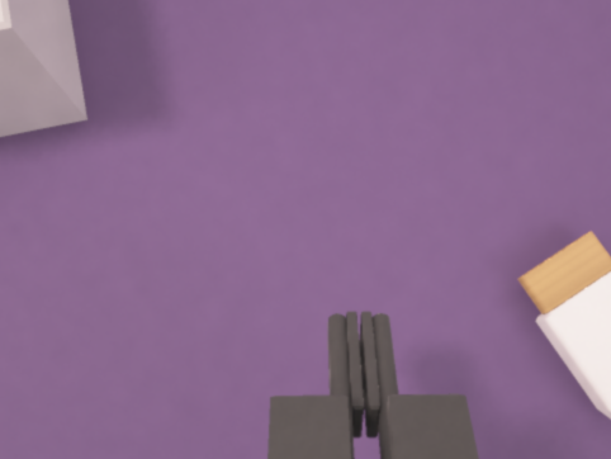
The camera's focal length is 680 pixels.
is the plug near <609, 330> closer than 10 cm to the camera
No.
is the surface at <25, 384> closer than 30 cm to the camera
Yes.
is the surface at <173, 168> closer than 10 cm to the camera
No.
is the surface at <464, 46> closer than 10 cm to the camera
No.
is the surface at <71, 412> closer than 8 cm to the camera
No.
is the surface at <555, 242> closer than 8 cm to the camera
No.
